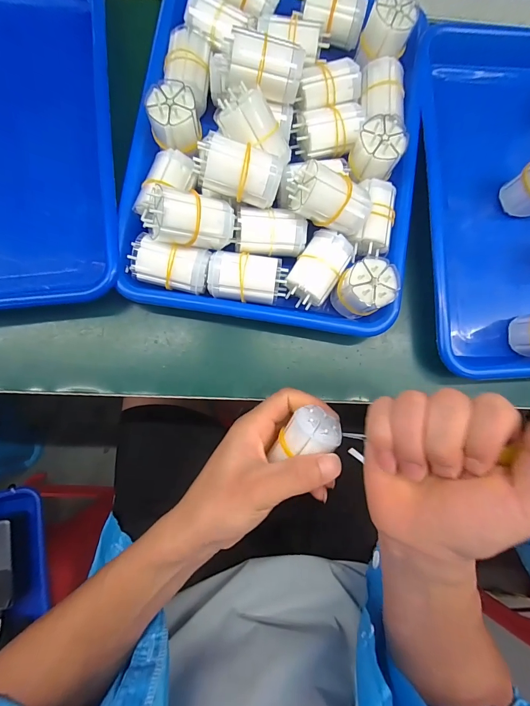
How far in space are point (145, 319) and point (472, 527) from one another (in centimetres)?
28.2

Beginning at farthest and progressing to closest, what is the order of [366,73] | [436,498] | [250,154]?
[366,73], [250,154], [436,498]

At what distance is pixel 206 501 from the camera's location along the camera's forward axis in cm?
24.1

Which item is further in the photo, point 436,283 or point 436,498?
point 436,283

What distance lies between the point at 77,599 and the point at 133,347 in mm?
200

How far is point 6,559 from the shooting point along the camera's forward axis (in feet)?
1.80

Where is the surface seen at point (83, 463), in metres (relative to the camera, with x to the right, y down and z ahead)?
(-0.568, 0.346, 1.090)

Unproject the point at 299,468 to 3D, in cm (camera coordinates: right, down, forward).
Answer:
(2.4, 7.8, 23.6)

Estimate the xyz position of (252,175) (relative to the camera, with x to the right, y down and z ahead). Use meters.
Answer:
(-0.009, -0.129, 0.254)

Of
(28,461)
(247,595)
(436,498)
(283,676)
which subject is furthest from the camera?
(28,461)

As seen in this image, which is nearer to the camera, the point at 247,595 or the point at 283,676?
the point at 283,676

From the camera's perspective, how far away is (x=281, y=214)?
0.944 feet

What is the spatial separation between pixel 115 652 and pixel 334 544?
23.7 centimetres

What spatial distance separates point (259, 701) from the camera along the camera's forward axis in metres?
0.25

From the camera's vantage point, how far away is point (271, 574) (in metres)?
0.40

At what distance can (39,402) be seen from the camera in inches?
38.04

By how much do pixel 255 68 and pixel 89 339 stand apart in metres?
0.26

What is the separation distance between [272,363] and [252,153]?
0.555 ft

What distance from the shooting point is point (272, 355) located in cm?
32.1

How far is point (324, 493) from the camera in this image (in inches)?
10.75

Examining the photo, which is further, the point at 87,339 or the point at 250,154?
the point at 87,339

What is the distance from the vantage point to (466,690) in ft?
0.88

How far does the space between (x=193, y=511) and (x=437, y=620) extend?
0.19 m
